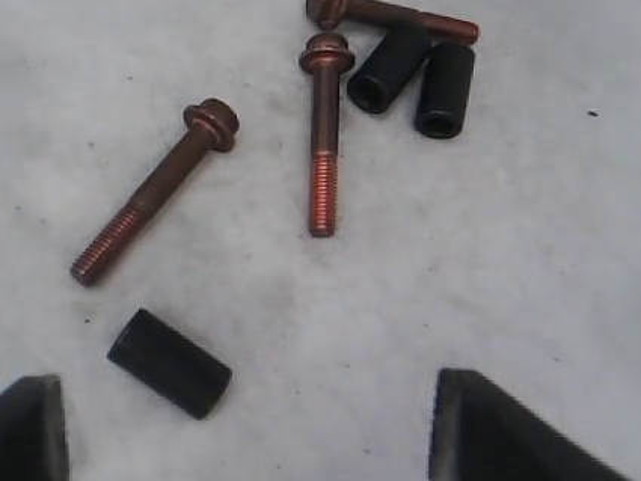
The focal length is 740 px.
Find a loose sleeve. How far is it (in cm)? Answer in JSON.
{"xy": [171, 362], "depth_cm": 21.0}
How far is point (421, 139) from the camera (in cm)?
28.1
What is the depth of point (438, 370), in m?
0.252
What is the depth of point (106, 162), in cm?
23.7
